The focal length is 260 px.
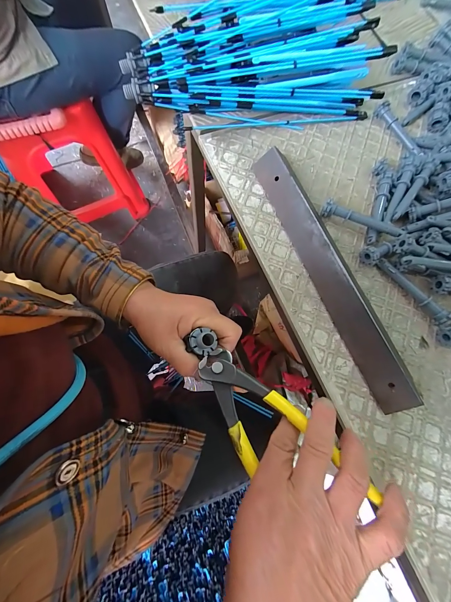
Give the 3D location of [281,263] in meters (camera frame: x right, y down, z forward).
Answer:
(0.065, -0.043, 0.298)

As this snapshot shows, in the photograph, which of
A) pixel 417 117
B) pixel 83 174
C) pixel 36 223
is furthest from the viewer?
pixel 83 174

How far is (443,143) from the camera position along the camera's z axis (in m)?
0.328

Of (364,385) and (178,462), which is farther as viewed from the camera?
(178,462)

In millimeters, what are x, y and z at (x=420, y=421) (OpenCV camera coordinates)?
(195, 120, 259)

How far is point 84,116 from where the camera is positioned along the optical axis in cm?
74.2

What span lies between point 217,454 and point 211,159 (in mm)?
454

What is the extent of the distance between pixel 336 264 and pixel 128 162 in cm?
104.8

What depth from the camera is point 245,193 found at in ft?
1.055

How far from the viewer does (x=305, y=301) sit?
287 mm

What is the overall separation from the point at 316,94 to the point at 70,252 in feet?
1.193

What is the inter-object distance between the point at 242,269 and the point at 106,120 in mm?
652

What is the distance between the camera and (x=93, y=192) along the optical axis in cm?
116.8

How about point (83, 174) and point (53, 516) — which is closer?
point (53, 516)

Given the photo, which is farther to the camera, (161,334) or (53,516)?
(161,334)

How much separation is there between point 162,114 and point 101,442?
1388 mm

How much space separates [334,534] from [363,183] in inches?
14.33

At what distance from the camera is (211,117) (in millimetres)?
345

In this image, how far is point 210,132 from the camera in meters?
0.343

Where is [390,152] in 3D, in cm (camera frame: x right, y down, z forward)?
(22.8, -20.5, 35.9)

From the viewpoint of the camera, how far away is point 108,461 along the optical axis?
0.622 ft

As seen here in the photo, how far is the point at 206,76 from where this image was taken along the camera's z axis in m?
0.306

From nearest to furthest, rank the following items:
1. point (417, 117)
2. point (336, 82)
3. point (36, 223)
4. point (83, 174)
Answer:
point (36, 223) < point (336, 82) < point (417, 117) < point (83, 174)
